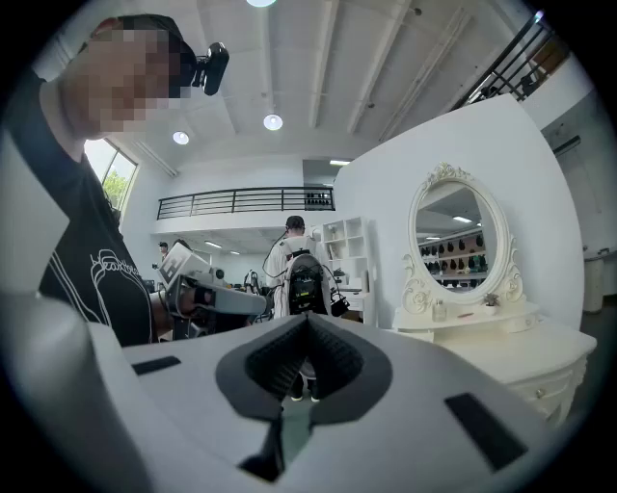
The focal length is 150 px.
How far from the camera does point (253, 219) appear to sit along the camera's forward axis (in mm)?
4054

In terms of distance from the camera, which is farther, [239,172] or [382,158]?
[239,172]

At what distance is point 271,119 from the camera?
3.28m

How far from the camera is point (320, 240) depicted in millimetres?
2575

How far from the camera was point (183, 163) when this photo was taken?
4068 mm

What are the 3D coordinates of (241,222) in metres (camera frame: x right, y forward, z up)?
(-1.927, 4.012, 0.656)

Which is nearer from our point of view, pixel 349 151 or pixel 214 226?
pixel 214 226

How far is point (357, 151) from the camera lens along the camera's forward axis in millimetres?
4692

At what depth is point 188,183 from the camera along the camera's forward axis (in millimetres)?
4091

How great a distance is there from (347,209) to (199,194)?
4.70 m

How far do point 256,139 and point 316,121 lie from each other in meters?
2.21

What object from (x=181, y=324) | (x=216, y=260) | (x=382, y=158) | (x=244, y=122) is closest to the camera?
(x=181, y=324)

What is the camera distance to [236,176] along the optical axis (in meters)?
4.29

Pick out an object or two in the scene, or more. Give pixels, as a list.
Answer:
- table (511, 351)

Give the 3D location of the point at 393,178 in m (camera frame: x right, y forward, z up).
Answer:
(1.217, 1.767, 0.941)

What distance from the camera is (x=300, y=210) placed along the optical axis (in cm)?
417.9

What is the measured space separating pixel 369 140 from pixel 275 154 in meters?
3.76

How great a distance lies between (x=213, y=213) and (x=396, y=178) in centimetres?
477.2
